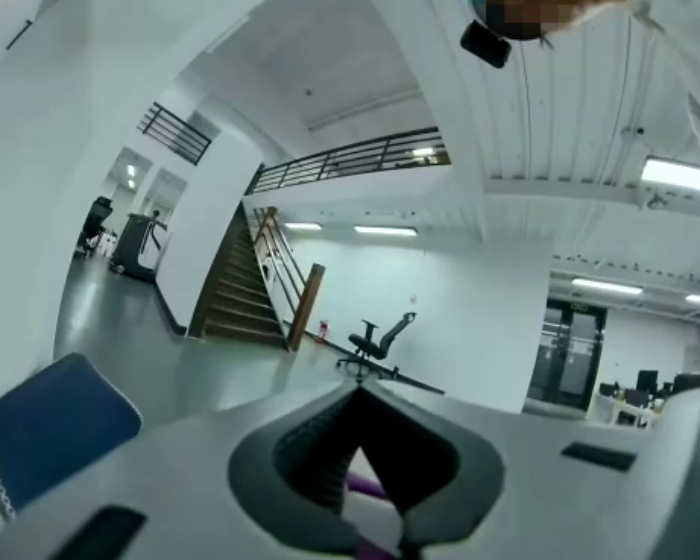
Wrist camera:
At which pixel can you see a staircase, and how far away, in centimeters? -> 242,283, 320 cm
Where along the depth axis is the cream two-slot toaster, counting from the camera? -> Cream two-slot toaster not found.
